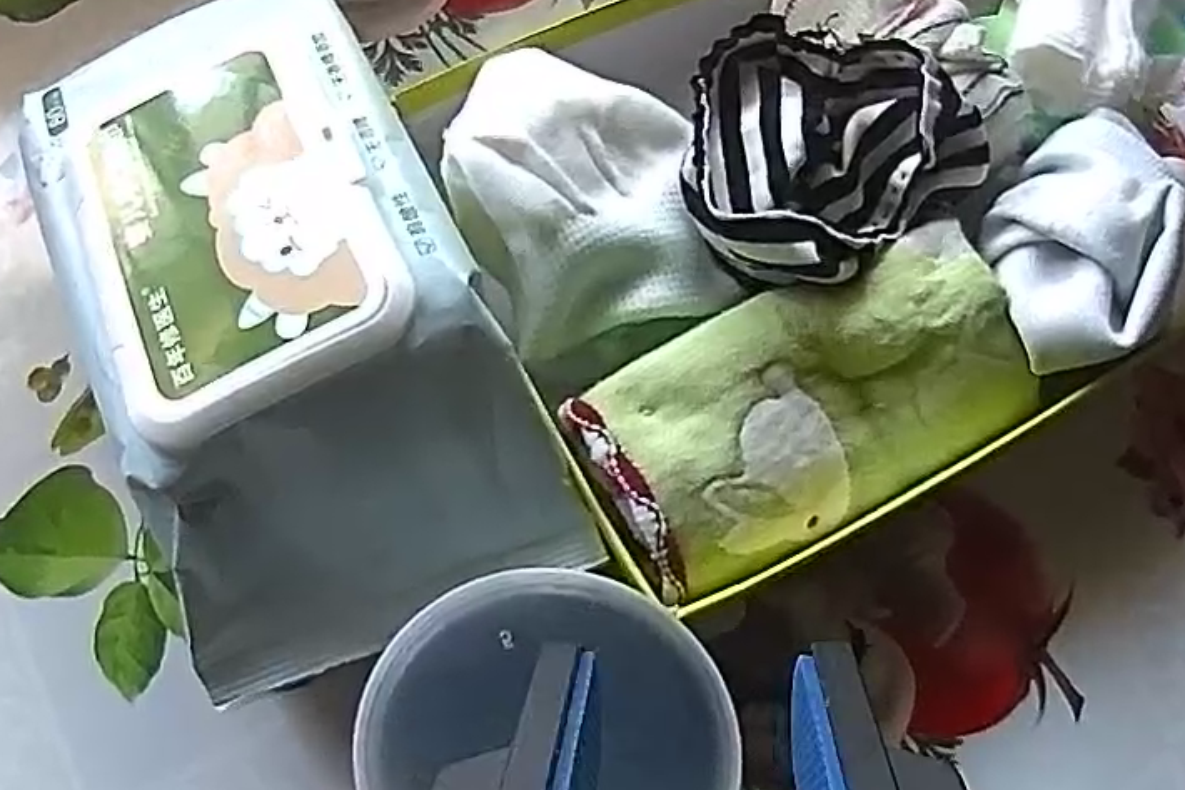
width of the green towel seen at column 798, row 405 in scene (cm) ... 5.5
distance camera to the green towel seen at column 798, row 405 (cm) ... 22.9
